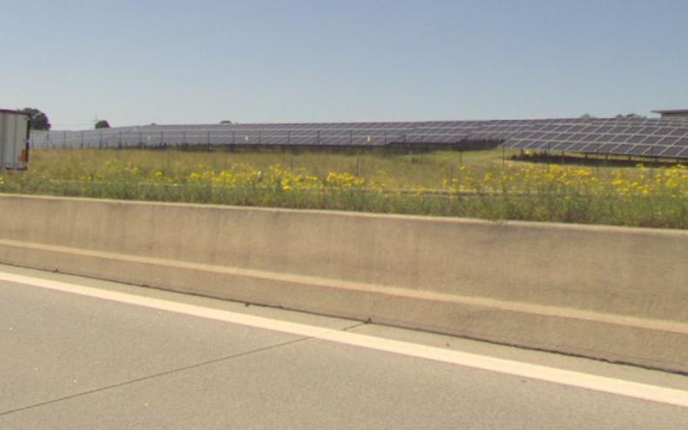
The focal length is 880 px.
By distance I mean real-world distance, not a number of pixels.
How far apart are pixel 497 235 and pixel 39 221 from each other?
21.7ft

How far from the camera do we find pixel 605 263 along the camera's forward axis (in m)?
6.21

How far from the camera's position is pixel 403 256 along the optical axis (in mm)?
7417

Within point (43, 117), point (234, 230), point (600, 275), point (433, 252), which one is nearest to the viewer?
point (600, 275)

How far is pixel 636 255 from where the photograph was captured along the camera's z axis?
6089 mm

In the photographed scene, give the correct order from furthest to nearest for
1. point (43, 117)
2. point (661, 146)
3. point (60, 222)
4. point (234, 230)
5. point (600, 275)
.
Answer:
point (661, 146) > point (43, 117) > point (60, 222) > point (234, 230) > point (600, 275)

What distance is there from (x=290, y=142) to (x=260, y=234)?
2426 inches

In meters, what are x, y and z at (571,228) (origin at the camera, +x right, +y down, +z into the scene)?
(1.65, 0.09, 6.41)

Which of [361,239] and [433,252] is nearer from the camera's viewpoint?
[433,252]

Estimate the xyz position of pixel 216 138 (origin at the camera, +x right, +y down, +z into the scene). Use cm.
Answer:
(-1148, -674, 7823)

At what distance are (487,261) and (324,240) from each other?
168cm

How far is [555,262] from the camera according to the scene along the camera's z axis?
6.52 meters

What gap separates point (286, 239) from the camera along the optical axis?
8293 millimetres

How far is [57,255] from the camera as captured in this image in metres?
10.7

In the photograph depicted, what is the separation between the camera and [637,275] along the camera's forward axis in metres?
6.11

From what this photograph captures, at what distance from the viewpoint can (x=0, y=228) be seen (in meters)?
11.7

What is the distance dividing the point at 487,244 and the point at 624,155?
167 ft

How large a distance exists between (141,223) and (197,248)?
0.99 meters

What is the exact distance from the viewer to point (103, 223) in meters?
10.2

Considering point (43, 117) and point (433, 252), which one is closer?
point (433, 252)

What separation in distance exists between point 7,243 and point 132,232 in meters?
2.70

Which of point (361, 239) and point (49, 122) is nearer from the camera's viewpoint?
point (361, 239)

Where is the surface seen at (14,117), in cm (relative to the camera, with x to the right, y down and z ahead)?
(-1481, -429, 3899)
